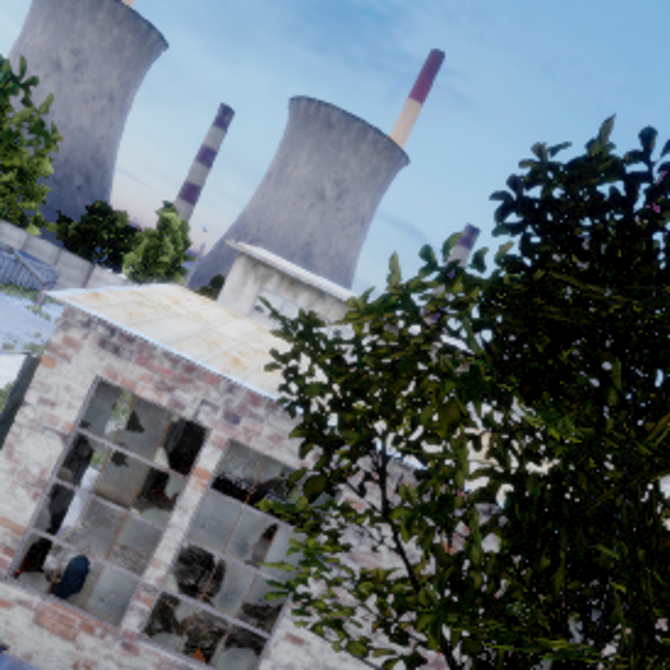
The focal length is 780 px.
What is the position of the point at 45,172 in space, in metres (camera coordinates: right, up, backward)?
(-24.46, 13.25, -69.65)

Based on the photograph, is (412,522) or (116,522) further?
(116,522)

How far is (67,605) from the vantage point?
1074cm

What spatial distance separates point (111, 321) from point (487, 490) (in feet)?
22.6

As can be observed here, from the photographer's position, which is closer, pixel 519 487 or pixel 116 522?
pixel 519 487

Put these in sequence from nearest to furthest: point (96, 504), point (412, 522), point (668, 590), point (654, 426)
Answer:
point (668, 590) < point (654, 426) < point (412, 522) < point (96, 504)

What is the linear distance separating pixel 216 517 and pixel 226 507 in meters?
0.55

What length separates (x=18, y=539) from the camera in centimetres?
1066

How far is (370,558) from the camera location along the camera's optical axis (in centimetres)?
1056

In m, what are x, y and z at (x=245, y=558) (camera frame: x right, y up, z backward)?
(-2.26, -5.84, -19.67)

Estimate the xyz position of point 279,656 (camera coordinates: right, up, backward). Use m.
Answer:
(-0.76, -4.54, -10.53)

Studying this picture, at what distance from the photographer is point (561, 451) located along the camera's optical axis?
13.4ft

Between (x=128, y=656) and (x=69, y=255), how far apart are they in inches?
2359

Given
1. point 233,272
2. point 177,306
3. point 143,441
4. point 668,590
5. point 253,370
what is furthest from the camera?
point 233,272

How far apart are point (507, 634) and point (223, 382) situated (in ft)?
23.8

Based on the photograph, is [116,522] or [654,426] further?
[116,522]

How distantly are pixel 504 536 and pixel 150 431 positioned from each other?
53.5ft

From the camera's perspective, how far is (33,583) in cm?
1206

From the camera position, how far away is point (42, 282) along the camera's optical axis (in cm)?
5541

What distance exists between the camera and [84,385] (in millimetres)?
10707

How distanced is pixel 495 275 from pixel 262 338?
1006 cm

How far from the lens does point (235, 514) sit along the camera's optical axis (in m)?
22.9

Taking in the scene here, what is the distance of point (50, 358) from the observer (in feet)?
35.2
